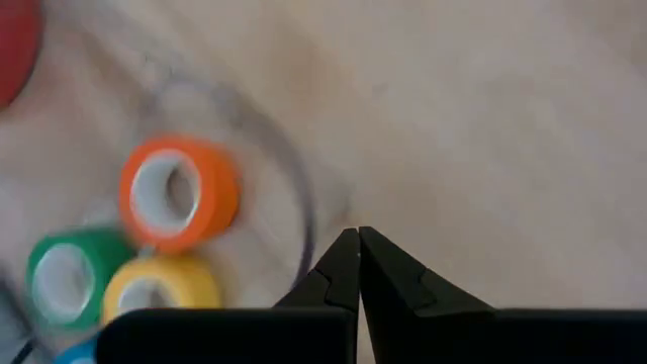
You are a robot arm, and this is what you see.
From the image, the width of the orange roll @ <172, 232> is estimated at 6.4 cm.
Along the camera's viewing axis, the green roll @ <77, 258> is 19.2 cm out.
